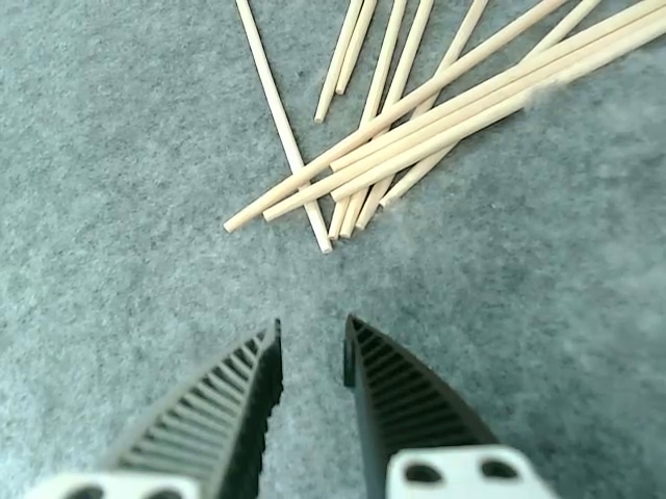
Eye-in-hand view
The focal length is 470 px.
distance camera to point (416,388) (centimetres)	9.5
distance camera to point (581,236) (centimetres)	14.0
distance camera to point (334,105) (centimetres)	17.7
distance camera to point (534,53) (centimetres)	15.9
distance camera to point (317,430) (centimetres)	13.8
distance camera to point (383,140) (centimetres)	15.8
